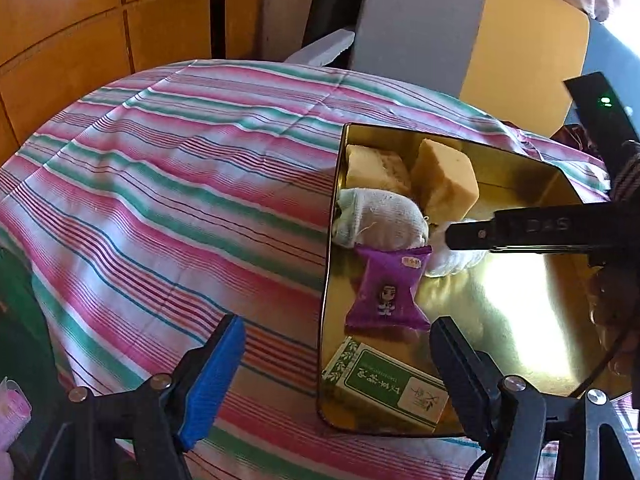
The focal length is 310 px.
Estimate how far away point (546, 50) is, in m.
0.674
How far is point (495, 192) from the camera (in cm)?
33.4
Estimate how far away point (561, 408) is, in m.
0.060
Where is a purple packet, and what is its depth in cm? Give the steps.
Location: (384, 300)
Opposite edges: (387, 326), (388, 252)
Size in the image = √((388 − 387)² + (326 − 252)²) = 74 px
True size ≈ 5.0 cm
Depth = focal length × true size / size in the image = 310 × 5.0 / 74 = 20.9 cm
